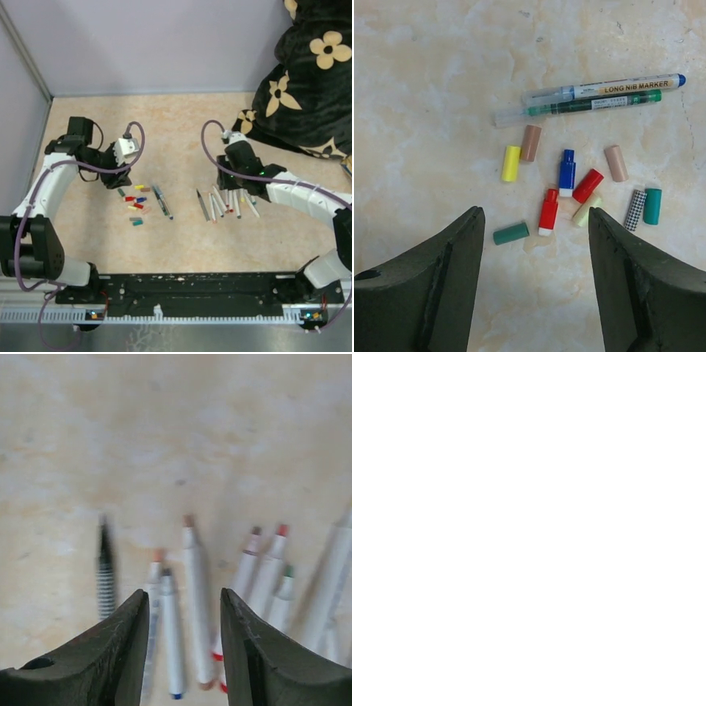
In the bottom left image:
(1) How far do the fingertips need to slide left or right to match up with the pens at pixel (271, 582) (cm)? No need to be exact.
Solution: right 5 centimeters
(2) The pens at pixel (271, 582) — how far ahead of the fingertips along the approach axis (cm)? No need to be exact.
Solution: 4 centimeters
